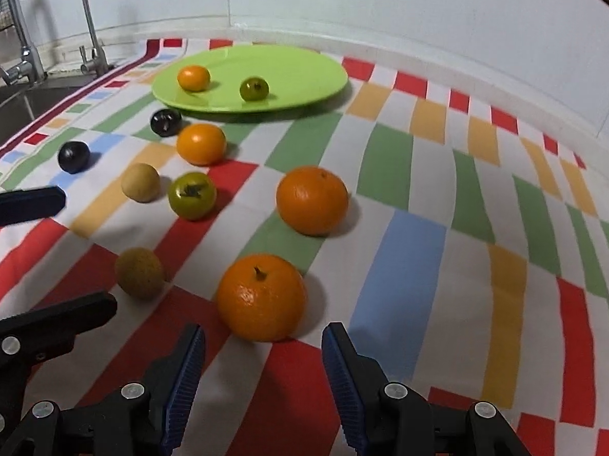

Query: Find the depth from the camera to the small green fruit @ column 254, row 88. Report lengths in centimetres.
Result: 26.7
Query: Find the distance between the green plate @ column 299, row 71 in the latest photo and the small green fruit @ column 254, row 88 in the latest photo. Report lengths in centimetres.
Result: 10.6
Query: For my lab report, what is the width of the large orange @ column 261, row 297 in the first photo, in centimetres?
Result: 3.9
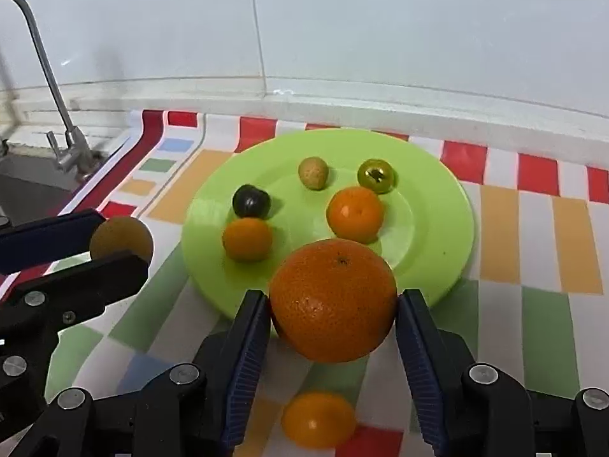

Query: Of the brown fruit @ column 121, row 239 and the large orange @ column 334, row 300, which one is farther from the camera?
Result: brown fruit
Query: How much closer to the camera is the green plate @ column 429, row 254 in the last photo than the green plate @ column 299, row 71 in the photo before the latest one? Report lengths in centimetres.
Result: 7.3
